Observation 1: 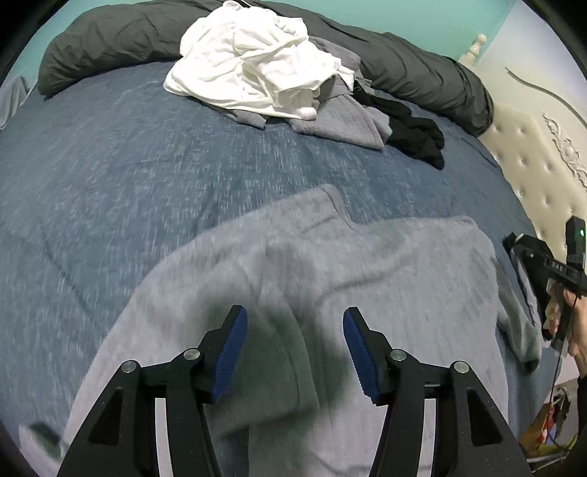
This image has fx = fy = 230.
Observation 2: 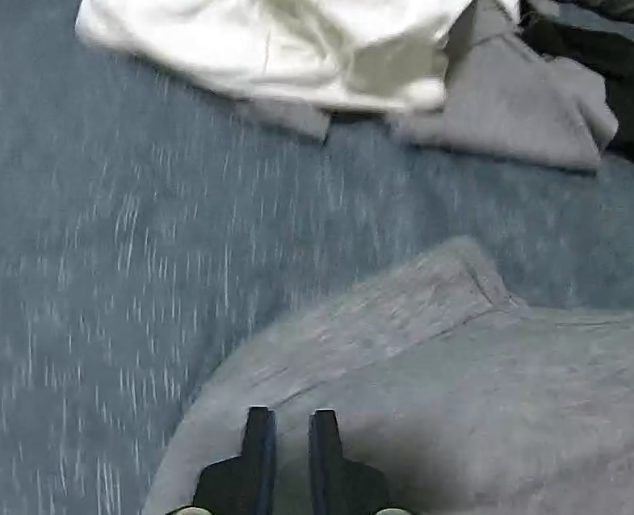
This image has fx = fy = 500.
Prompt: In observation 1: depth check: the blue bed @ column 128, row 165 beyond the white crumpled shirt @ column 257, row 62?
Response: no

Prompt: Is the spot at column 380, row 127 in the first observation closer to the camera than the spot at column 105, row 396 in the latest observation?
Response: no

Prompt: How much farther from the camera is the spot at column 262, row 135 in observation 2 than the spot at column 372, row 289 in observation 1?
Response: 8.3 centimetres

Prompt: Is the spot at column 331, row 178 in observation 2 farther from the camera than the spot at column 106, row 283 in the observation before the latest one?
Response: yes

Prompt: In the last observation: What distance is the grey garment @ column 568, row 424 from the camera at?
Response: around 19.5 centimetres

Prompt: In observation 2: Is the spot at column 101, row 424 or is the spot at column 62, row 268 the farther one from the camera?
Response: the spot at column 62, row 268

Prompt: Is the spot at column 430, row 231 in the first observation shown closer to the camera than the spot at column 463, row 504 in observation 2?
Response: no

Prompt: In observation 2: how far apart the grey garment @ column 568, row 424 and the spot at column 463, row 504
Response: around 6.7 centimetres

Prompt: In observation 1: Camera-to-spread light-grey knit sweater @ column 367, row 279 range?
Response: around 23.6 centimetres

